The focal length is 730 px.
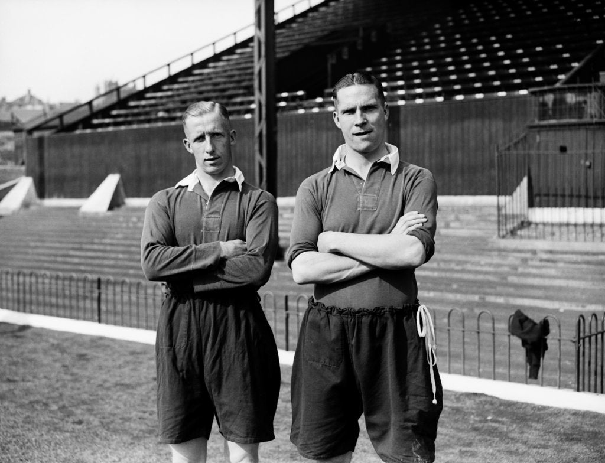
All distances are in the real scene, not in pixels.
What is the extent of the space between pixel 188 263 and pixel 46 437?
2.66 m

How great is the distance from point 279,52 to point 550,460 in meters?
22.5

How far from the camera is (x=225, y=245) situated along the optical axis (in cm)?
331

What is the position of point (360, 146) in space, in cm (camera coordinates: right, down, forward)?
(24, -35, 303)

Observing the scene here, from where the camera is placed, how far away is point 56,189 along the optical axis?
27266mm

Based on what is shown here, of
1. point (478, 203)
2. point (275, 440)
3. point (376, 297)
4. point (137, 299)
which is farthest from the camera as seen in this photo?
point (478, 203)

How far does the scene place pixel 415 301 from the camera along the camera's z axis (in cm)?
308

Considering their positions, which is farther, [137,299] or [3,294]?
[3,294]

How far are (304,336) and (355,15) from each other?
87.2ft

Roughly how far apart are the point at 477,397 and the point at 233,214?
366 centimetres

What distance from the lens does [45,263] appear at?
1791cm

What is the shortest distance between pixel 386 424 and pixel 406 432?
3.7 inches

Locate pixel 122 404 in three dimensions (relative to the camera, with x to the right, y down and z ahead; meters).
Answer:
(-1.52, 1.46, 6.15)

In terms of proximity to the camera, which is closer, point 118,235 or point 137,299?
point 137,299

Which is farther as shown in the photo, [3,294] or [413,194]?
[3,294]

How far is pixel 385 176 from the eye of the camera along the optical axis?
10.1ft

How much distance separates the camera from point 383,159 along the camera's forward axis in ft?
10.0

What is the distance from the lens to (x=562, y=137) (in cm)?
1456

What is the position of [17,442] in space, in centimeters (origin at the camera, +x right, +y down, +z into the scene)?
(-197, 146, 505)

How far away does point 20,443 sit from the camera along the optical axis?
16.5 ft

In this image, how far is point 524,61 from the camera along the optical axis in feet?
61.7

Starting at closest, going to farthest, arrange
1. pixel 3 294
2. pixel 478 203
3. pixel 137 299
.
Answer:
pixel 137 299 → pixel 3 294 → pixel 478 203

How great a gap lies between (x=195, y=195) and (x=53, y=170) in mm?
25510
